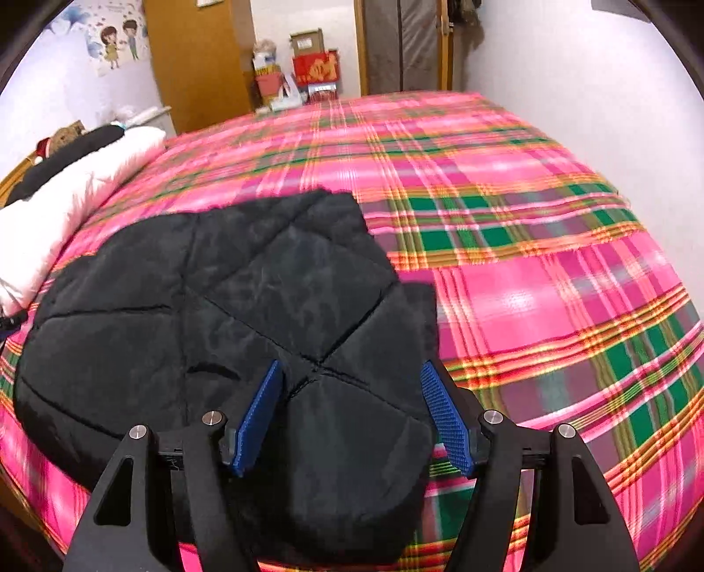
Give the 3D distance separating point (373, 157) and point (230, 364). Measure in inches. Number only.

17.8

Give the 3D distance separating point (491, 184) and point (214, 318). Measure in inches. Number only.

16.1

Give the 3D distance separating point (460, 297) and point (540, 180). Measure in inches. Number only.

11.8

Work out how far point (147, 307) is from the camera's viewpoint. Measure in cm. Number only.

14.1

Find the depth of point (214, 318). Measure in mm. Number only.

141

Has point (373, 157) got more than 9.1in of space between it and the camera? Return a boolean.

true

